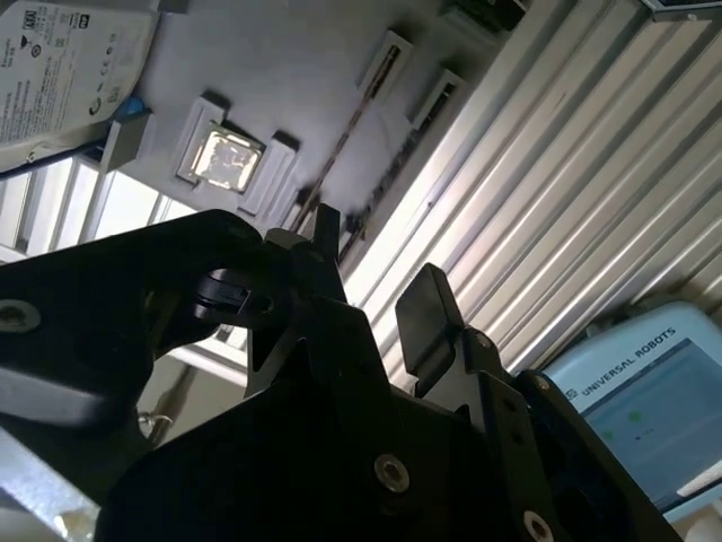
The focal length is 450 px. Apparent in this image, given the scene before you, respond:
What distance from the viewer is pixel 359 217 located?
0.984 feet

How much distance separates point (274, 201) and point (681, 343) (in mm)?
305

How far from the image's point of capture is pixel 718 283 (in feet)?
1.089

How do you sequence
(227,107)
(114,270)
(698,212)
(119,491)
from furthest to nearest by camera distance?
(698,212)
(227,107)
(114,270)
(119,491)

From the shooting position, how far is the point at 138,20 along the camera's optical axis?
0.223m

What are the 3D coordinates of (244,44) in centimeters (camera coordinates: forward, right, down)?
(25.2, -6.6, -12.8)

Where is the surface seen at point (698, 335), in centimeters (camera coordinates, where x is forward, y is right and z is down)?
(31.3, 24.0, 4.7)

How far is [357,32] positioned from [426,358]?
0.200 metres

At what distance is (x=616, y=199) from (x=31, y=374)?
331mm

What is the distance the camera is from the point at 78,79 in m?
0.201

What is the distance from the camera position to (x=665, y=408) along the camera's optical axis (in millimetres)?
352

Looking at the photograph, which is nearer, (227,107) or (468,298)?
(227,107)

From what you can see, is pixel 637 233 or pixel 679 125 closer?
pixel 679 125

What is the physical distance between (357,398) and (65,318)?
0.047m

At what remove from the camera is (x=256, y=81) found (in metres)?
0.261

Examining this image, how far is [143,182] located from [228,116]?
7.5 cm

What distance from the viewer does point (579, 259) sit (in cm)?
32.3

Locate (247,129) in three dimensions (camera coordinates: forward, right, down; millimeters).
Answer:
(274, -69, -87)

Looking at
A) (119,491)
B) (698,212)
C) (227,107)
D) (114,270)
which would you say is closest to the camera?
(119,491)

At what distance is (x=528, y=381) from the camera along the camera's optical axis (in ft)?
0.365

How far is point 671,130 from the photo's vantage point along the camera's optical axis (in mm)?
278

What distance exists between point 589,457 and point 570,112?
24.3 cm

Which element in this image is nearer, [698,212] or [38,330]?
[38,330]
